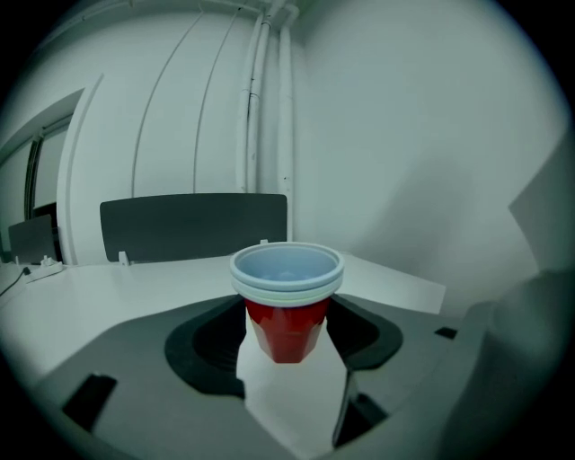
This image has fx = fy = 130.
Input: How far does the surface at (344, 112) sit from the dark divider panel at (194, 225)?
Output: 893 mm
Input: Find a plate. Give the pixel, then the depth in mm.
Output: Can't see any plate
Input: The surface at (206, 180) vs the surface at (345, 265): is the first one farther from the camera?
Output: Yes
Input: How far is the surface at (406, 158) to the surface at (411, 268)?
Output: 401 mm
